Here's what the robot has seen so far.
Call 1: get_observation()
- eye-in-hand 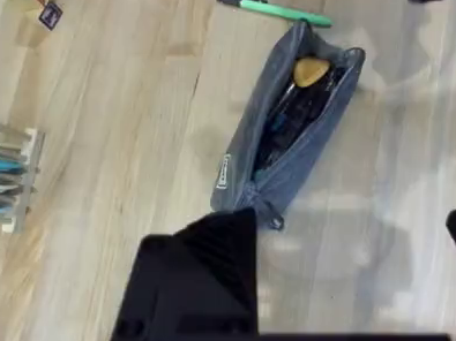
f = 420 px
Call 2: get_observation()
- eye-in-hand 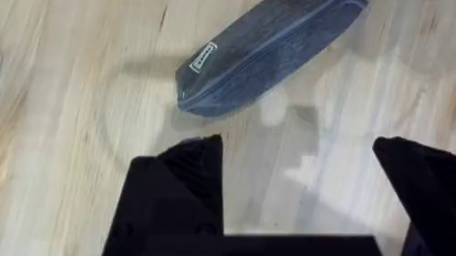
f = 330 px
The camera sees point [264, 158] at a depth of 43 centimeters.
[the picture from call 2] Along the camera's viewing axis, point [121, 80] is 41 centimeters out.
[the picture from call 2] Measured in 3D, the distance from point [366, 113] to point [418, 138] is 8 centimeters.
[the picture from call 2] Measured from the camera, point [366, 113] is 43 centimeters away.
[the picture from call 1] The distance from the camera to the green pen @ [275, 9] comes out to 52 centimeters.
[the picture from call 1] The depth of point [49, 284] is 50 centimeters.
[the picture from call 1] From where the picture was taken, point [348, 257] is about 46 centimeters away.
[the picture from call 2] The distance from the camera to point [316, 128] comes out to 43 centimeters.
